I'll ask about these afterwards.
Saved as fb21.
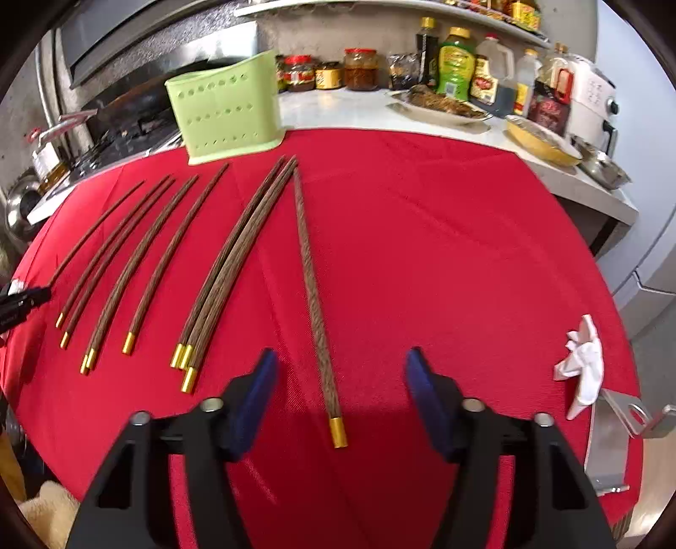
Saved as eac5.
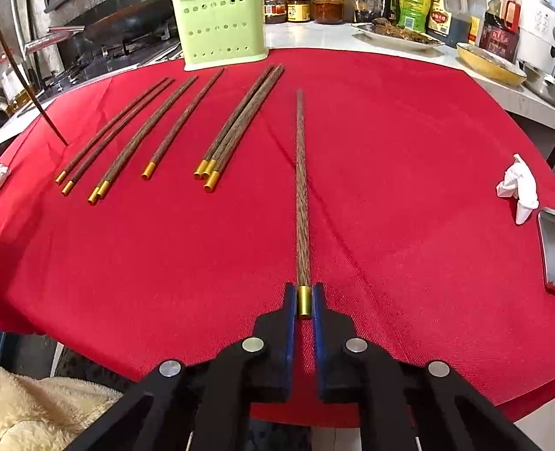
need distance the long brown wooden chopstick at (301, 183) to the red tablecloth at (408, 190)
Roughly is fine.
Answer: 8 centimetres
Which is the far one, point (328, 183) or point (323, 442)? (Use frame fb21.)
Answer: Point (328, 183)
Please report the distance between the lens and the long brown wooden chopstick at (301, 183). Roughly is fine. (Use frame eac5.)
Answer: 18 centimetres
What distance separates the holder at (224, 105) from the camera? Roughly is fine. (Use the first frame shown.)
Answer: 24 centimetres
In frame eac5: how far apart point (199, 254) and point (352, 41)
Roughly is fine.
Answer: 56 centimetres
